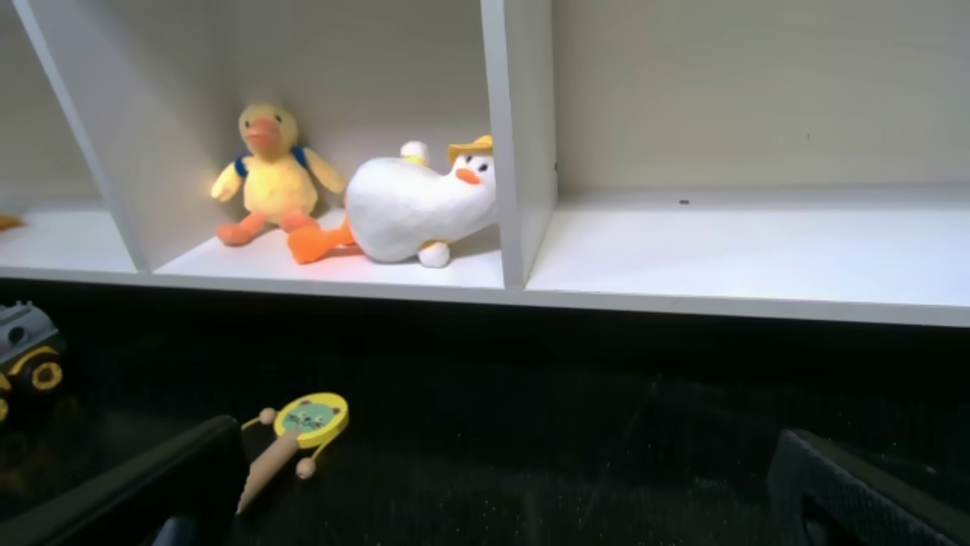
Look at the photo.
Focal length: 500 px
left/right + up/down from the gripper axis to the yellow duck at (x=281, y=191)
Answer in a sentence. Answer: The sideways and vertical offset from the gripper's axis to the yellow duck at (x=281, y=191) is 189 millimeters to the left and 71 millimeters down.
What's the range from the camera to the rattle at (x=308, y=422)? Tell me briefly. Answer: About 337 millimeters.
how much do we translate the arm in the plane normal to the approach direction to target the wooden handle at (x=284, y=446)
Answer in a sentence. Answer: Go 129 millimeters to the left and 170 millimeters down.
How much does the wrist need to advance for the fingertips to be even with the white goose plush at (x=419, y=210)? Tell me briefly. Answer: Approximately 250 millimeters.
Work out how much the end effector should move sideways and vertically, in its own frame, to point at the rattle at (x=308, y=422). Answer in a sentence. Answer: Aligning the claw with the rattle at (x=308, y=422) in the tool frame takes 122 millimeters to the left and 173 millimeters down.
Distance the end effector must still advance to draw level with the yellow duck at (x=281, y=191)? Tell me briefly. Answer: 355 millimeters in the pointing direction.
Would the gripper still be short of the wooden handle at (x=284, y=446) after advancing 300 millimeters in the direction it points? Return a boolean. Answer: false
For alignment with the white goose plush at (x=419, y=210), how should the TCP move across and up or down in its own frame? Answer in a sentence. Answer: Aligning the claw with the white goose plush at (x=419, y=210) in gripper coordinates takes 48 millimeters to the left and 48 millimeters down.
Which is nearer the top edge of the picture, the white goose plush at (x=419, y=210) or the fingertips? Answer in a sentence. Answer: The white goose plush at (x=419, y=210) is nearer the top of the picture than the fingertips.
